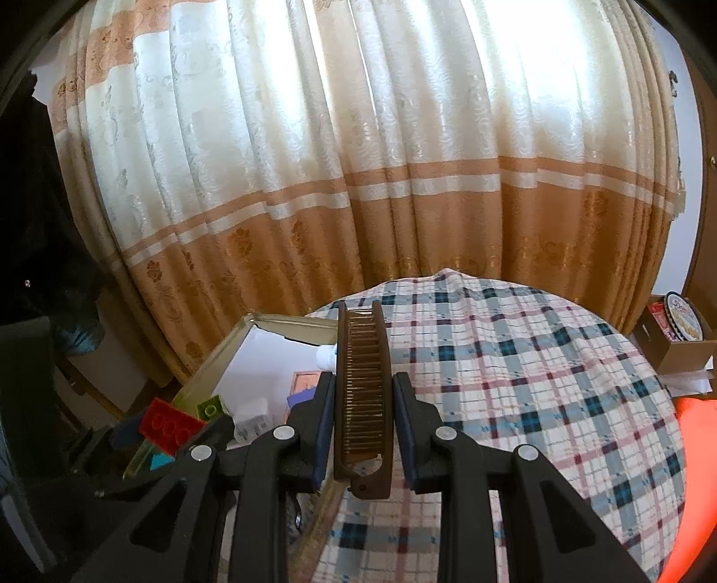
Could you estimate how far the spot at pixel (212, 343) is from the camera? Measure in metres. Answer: Around 0.931 m
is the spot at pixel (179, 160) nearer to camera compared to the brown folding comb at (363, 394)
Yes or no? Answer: No
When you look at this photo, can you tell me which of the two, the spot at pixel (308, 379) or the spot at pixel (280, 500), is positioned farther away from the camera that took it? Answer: The spot at pixel (308, 379)
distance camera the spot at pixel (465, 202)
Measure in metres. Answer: Around 0.499 m
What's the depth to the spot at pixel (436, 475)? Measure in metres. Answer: Around 0.061 m
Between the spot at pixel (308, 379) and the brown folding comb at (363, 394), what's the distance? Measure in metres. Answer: Around 0.197 m
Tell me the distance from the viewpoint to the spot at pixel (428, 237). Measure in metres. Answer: Around 0.555 m
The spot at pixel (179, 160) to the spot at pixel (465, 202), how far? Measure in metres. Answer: Around 0.708 m
